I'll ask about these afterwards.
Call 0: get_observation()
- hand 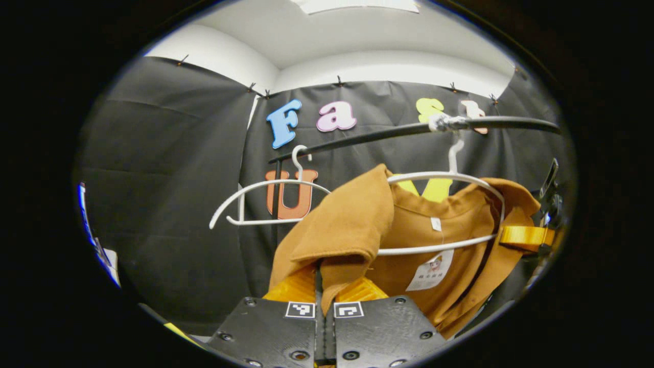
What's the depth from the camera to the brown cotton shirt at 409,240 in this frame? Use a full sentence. From the lens, the brown cotton shirt at 409,240 is about 158 millimetres away.
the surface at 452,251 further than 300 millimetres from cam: No.
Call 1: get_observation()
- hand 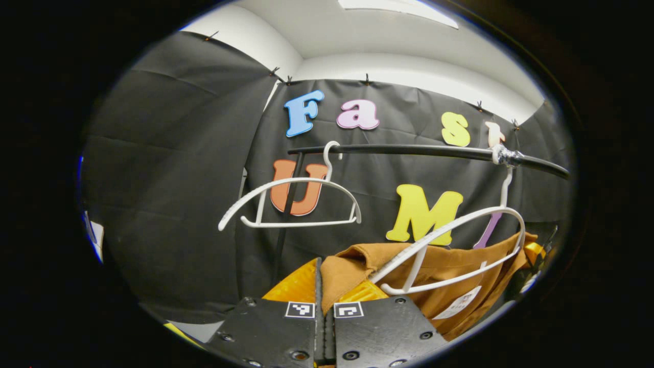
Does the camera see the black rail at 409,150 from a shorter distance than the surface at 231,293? Yes.
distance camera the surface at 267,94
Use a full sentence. From where the picture was taken, the surface at 267,94 is about 799 millimetres away.
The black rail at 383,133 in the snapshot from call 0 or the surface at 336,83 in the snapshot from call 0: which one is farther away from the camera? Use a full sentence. Depth comparison of the black rail at 383,133 in the snapshot from call 0 and the surface at 336,83 in the snapshot from call 0: the farther is the surface at 336,83 in the snapshot from call 0.
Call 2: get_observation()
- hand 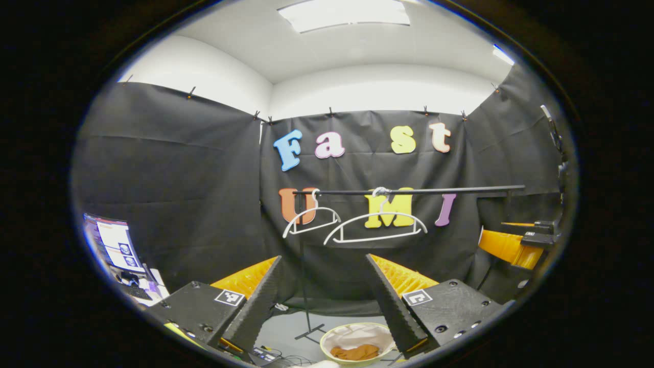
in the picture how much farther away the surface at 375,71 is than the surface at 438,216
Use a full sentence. The range offset of the surface at 375,71 beyond the surface at 438,216 is 515 millimetres.
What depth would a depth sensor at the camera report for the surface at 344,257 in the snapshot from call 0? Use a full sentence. The z-distance from the camera to the surface at 344,257 in the snapshot from call 0 is 105 millimetres.
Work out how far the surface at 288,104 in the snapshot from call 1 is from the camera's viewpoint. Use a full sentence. By my estimate, the surface at 288,104 in the snapshot from call 1 is 819 millimetres from the camera.
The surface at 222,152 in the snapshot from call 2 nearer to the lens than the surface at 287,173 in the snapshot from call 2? Yes.
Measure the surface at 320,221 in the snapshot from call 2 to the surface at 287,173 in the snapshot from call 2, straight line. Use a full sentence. The surface at 287,173 in the snapshot from call 2 lies at a distance from the surface at 320,221 in the snapshot from call 2 of about 464 millimetres.
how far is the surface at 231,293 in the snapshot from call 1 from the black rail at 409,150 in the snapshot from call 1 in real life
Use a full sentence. The segment joining the black rail at 409,150 in the snapshot from call 1 and the surface at 231,293 in the snapshot from call 1 has a length of 1111 millimetres.
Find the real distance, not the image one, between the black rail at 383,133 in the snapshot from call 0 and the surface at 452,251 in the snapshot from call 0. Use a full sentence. Measured in 3D, the distance from the black rail at 383,133 in the snapshot from call 0 to the surface at 452,251 in the snapshot from call 0 is 210 millimetres.
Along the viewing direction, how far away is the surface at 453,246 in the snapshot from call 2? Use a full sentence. The distance between the lens and the surface at 453,246 in the snapshot from call 2 is 787 millimetres.
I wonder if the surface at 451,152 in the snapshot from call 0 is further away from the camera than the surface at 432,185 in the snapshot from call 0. No.
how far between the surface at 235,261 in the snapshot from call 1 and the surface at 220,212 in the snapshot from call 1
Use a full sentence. The distance from the surface at 235,261 in the snapshot from call 1 to the surface at 220,212 in the snapshot from call 1 is 327 millimetres.
